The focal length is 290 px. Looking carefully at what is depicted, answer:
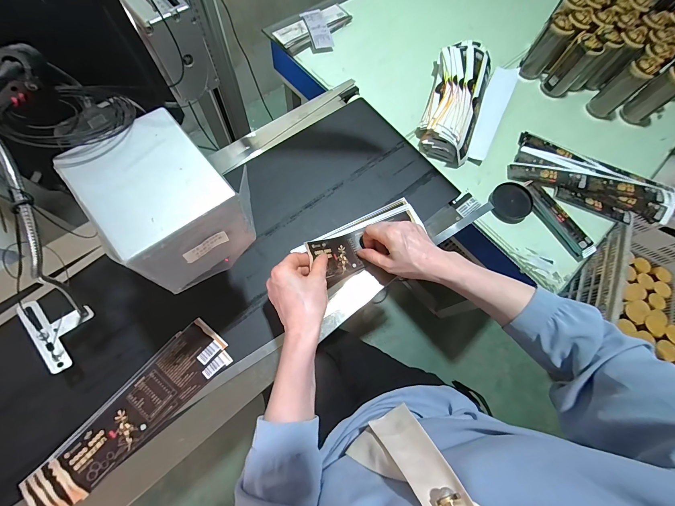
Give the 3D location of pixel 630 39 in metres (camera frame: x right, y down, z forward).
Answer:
(0.732, -0.533, 0.723)

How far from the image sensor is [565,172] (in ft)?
2.24

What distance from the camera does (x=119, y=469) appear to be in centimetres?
50.9

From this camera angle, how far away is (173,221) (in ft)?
0.73

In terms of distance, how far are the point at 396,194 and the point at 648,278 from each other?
130.1 cm

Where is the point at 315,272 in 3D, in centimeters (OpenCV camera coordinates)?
(-3.1, 2.7, 39.9)

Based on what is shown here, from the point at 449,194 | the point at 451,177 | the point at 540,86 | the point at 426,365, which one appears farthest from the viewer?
the point at 426,365

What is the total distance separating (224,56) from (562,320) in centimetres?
74.0

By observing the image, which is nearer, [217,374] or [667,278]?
[217,374]

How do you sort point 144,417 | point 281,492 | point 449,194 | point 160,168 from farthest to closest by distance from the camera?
point 449,194 → point 144,417 → point 281,492 → point 160,168

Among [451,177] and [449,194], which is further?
[451,177]

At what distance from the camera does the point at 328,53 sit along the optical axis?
2.588 feet

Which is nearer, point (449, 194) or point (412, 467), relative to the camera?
point (412, 467)

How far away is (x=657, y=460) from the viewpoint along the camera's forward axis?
240 mm

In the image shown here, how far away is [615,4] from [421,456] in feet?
3.79

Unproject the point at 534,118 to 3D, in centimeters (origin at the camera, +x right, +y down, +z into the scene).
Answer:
(54.3, -37.1, 79.8)

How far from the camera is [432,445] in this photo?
12.45 inches

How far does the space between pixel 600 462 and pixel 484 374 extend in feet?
3.20

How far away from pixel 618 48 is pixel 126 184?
1083mm

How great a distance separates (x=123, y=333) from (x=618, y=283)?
1.28 m

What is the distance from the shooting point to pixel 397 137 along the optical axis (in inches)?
23.56

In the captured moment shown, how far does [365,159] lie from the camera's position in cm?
57.4

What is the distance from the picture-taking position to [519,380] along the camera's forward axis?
1.01 metres
